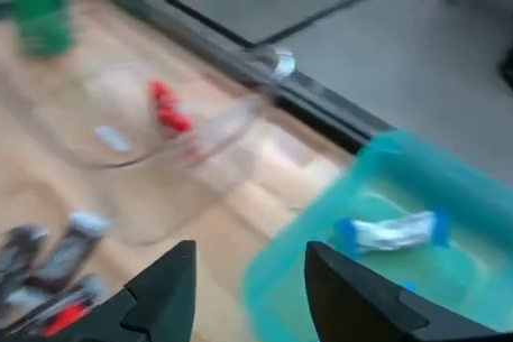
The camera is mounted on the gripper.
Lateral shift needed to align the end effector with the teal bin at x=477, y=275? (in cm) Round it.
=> For the teal bin at x=477, y=275: 18 centimeters to the right.
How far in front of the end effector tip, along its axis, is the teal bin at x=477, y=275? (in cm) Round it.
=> 14 centimeters or so.
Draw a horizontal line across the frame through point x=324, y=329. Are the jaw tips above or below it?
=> The jaw tips appear above point x=324, y=329 in the frame.
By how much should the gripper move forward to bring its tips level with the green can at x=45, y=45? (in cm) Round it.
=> Close to 35 centimeters.
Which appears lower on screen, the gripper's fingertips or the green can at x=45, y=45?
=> In the shot, the gripper's fingertips appear lower than the green can at x=45, y=45.
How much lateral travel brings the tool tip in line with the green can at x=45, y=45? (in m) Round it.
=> 0.22 meters to the left, roughly.
